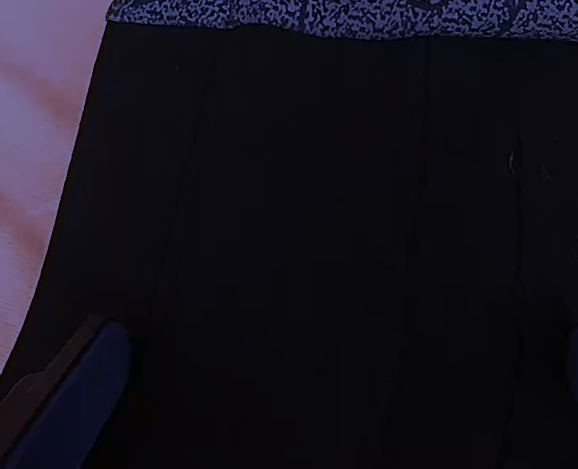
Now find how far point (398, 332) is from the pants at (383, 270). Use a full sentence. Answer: As the crow flies, the pants at (383, 270) to point (398, 332) is 0.5in.
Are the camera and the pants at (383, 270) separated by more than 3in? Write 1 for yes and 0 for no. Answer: 1
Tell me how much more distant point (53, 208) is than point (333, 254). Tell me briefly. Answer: With point (333, 254) set to zero depth, point (53, 208) sits at 1.6in.
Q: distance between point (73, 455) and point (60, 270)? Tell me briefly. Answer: As the crow flies, point (73, 455) to point (60, 270) is 2.2in.
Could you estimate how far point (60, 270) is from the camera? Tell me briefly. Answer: Point (60, 270) appears at a camera distance of 5.0in.
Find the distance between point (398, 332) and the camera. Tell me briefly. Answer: The depth of point (398, 332) is 4.3in.
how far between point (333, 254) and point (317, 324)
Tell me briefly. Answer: Between point (333, 254) and point (317, 324), the distance is 0.6in.
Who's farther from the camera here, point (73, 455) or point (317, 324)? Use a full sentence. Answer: Between point (73, 455) and point (317, 324), the more distant from the lens is point (317, 324).
